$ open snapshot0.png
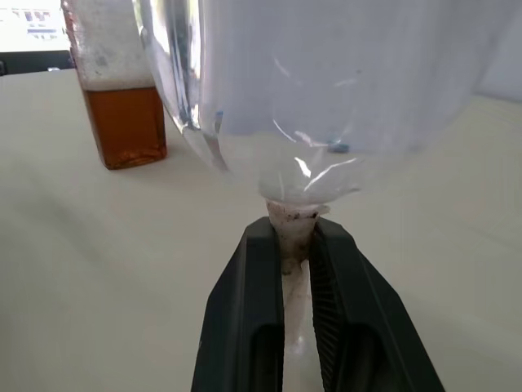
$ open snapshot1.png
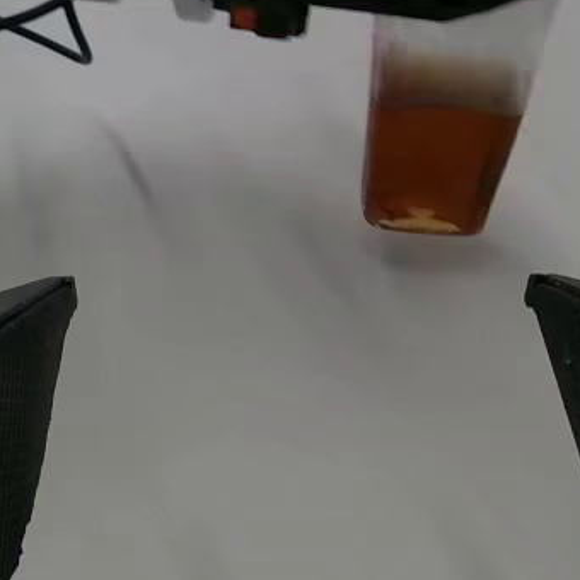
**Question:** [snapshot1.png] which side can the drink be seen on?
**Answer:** Right

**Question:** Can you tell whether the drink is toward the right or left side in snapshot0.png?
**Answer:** Left

